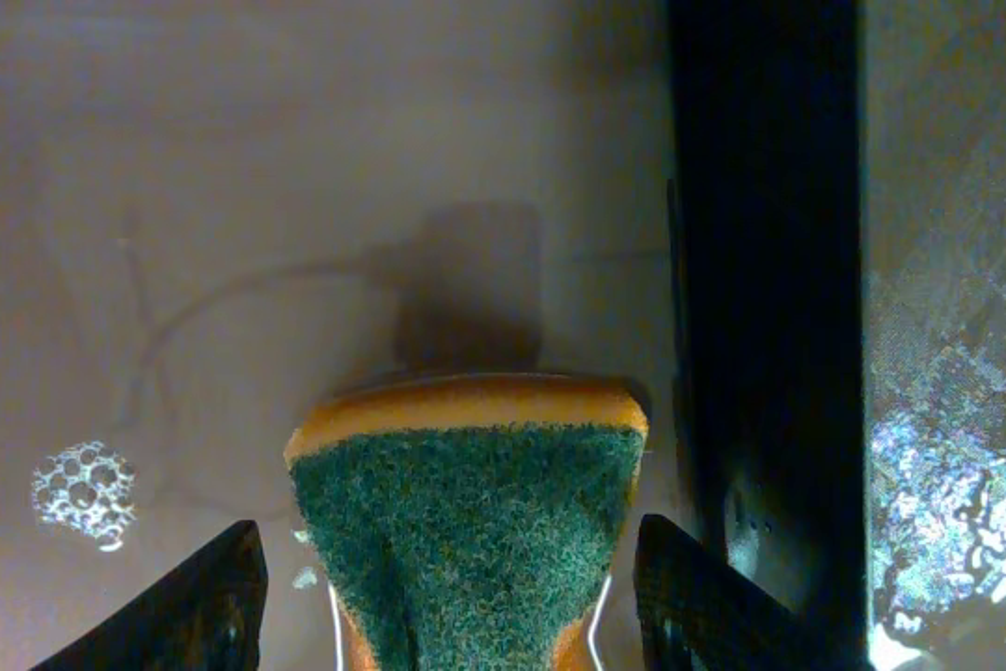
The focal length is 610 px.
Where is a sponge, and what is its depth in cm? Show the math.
Location: (462, 474)
Edge pixels: (306, 522), (623, 522)
Size in the image = 623 − 306 = 317 px
True size ≈ 4.6 cm
Distance from the camera = focal length × true size ÷ size in the image = 610 × 4.6 ÷ 317 = 8.9 cm
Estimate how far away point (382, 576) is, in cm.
8.6
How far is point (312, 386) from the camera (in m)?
0.116
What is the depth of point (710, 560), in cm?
7.6
